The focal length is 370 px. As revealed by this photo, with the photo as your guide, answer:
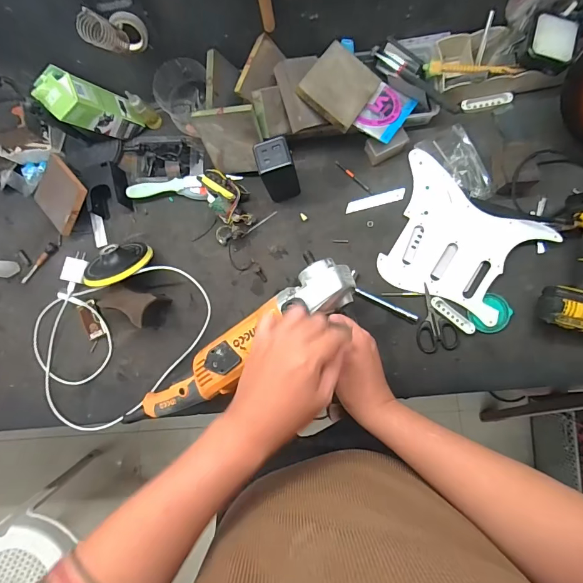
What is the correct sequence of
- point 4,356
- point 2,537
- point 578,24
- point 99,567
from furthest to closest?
point 2,537 > point 4,356 > point 578,24 > point 99,567

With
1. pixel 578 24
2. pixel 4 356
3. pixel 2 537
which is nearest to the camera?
pixel 578 24

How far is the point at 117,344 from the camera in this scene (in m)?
0.695

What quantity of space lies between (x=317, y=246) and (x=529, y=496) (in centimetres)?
44.9

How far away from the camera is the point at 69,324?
69.7cm

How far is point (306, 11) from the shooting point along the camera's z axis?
0.541m

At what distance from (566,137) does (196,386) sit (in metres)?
0.718

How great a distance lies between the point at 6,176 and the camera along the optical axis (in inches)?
28.92

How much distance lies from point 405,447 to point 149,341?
482 mm

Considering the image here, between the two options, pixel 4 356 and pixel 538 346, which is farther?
pixel 4 356

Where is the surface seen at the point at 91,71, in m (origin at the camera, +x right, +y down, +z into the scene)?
(-0.319, -0.349, 0.595)

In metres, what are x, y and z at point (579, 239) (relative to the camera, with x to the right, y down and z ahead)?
(0.440, -0.079, 0.571)

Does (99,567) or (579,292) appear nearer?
(99,567)

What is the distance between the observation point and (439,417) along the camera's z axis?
1323 millimetres

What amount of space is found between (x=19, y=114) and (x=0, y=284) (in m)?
0.321

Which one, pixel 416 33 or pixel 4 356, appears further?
pixel 4 356

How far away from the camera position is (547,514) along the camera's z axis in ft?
1.069

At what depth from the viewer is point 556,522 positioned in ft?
1.050

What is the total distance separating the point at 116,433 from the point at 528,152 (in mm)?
1654

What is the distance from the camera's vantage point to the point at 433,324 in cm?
62.7

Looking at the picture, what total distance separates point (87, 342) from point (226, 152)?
429 mm

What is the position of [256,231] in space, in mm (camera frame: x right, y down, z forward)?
(-64, -109, 677)

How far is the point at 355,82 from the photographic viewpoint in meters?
0.592
